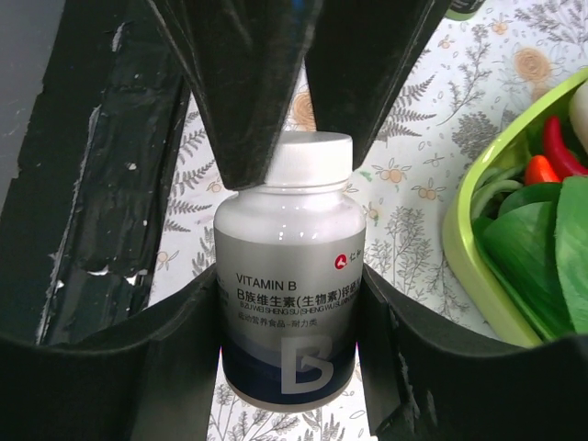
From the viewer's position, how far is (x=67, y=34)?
334mm

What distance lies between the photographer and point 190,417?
94 mm

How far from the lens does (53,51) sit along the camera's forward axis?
1.080 feet

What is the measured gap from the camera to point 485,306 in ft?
0.911

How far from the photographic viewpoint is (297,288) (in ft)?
0.339

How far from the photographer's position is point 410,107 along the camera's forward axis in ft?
1.137

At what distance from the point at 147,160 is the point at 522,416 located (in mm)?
326

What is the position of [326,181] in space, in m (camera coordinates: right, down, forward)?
(0.009, -0.012, 0.102)

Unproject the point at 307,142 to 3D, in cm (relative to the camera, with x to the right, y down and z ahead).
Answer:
(0.4, -2.2, 9.8)

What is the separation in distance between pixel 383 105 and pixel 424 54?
0.302 meters

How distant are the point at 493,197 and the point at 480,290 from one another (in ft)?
0.247

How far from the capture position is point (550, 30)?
381 mm

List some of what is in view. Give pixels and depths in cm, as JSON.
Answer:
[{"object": "red chilli", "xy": [558, 146], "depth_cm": 26.8}]

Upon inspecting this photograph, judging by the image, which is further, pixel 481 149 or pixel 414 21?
pixel 481 149

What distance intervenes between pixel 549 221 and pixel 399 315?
0.556 feet

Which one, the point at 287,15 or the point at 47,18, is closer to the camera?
the point at 287,15

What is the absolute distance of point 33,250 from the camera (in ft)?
0.951

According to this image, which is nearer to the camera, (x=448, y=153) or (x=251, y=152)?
(x=251, y=152)
